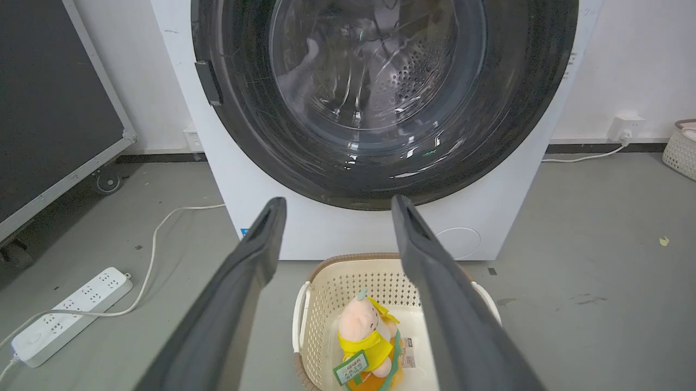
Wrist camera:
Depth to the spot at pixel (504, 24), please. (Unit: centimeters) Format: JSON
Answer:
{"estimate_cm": 31.2}
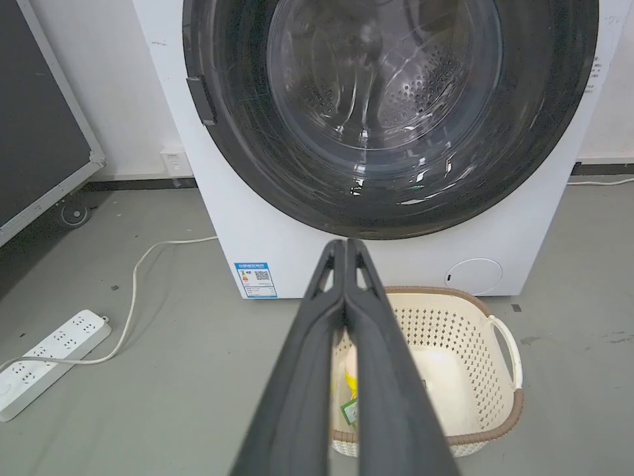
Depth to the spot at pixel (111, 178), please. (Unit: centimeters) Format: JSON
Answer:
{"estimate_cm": 126.6}
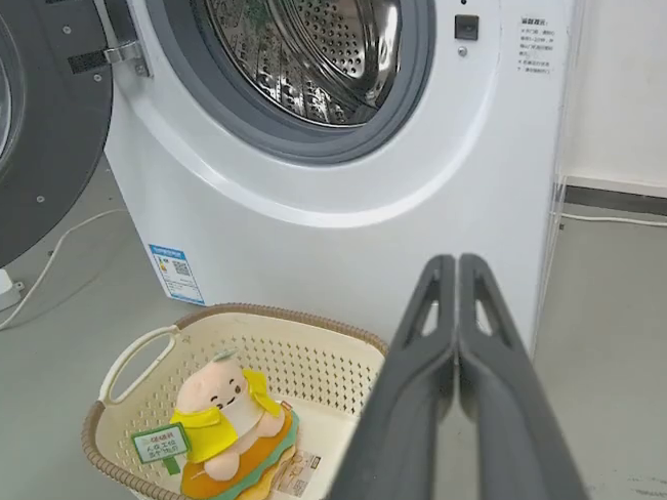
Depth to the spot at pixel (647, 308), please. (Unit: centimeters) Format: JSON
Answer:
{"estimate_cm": 75.4}
